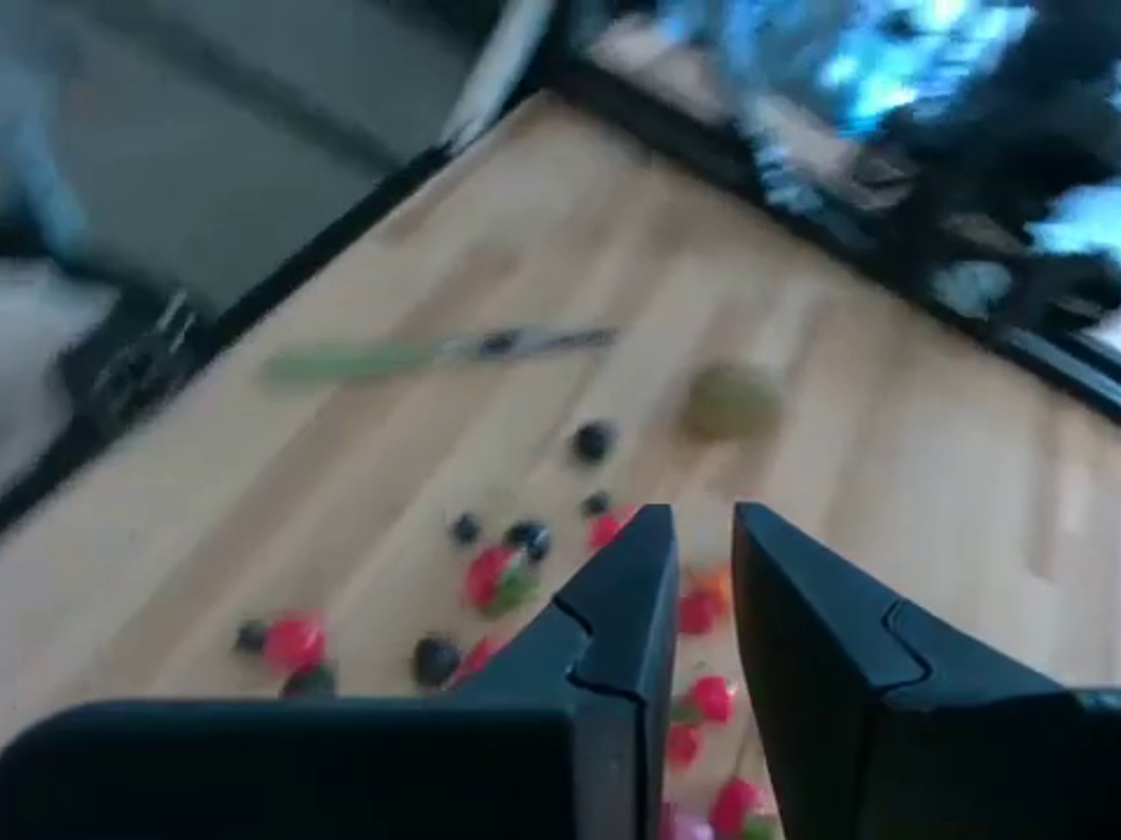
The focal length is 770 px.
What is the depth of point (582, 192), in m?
0.611
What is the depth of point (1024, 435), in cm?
61.3
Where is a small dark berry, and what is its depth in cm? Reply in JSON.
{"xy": [435, 654], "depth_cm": 36.6}
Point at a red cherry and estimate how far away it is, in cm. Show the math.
Position in the image: (295, 631)
Endpoints: (265, 642), (325, 642)
Size in pixels = 325 − 265 = 60 px
Physical size ≈ 2.6 cm
Depth = focal length × physical size ÷ size in pixels = 770 × 2.6 ÷ 60 = 33.4 cm
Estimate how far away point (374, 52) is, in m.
0.630
